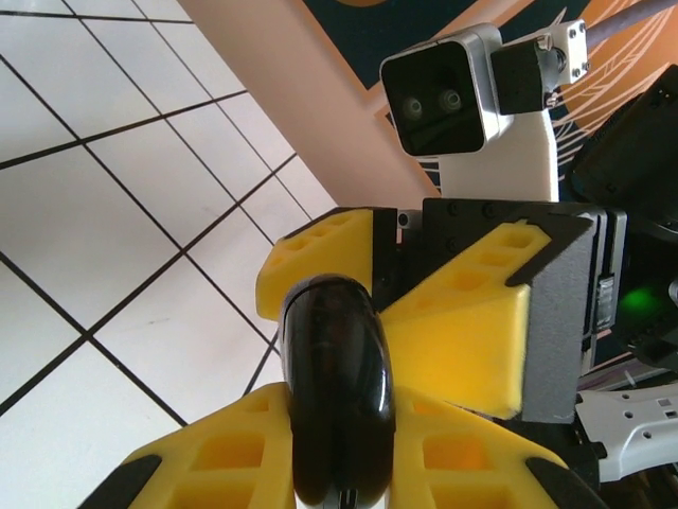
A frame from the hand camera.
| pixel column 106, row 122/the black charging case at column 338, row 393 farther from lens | Pixel column 106, row 122. |
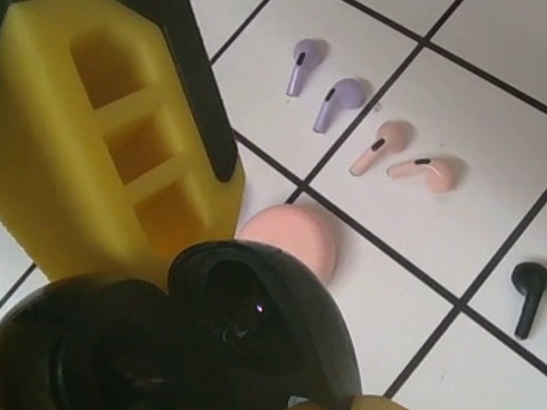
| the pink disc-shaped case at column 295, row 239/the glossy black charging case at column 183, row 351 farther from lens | The pink disc-shaped case. |
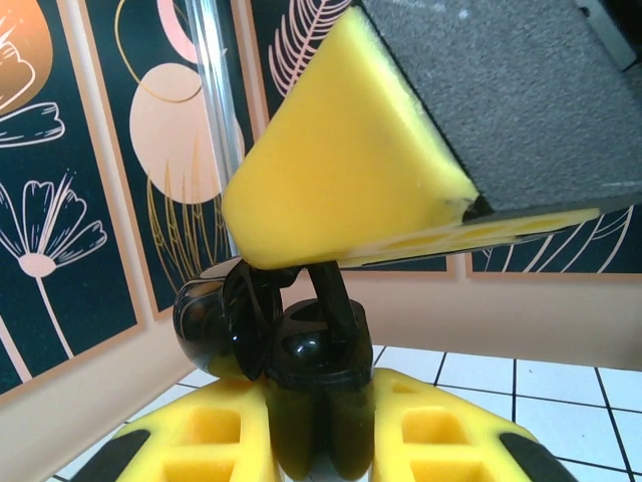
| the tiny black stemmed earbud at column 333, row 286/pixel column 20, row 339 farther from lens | Pixel column 20, row 339. |
